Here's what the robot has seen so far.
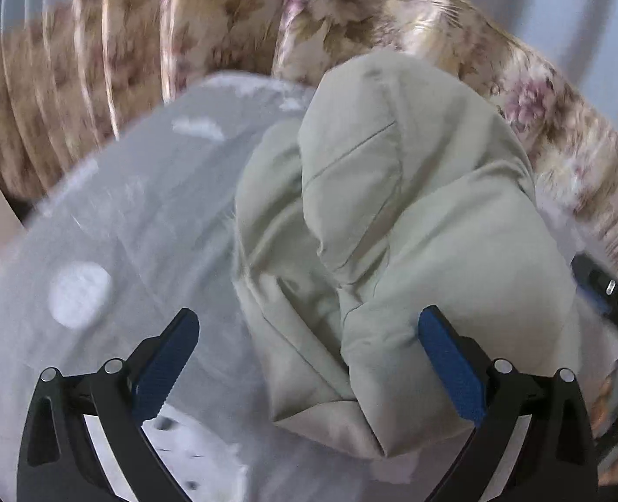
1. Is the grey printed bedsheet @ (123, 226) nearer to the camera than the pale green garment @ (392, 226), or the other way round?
pale green garment
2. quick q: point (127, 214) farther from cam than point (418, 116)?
yes
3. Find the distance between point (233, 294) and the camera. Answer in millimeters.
166
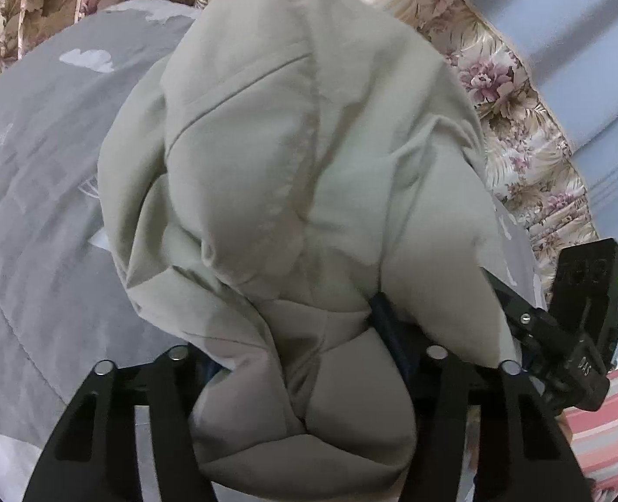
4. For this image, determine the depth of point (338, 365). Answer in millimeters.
85
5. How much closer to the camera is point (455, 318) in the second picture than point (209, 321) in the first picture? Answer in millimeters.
63
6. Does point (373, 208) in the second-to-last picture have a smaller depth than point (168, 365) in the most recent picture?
no
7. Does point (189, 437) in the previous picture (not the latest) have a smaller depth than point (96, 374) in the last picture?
no
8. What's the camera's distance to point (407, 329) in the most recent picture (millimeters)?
90
